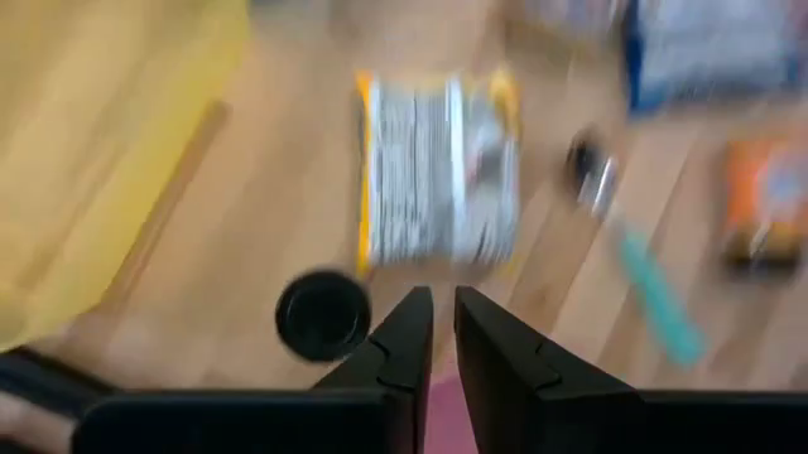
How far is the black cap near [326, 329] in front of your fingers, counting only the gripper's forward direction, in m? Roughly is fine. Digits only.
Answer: 0.06
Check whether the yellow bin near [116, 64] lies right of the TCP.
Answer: no
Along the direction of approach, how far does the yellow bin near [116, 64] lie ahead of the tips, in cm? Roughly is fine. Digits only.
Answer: 20
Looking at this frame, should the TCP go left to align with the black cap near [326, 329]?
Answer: yes
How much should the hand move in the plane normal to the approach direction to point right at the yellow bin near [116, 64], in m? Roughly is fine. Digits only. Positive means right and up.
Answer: (-0.21, 0.07)
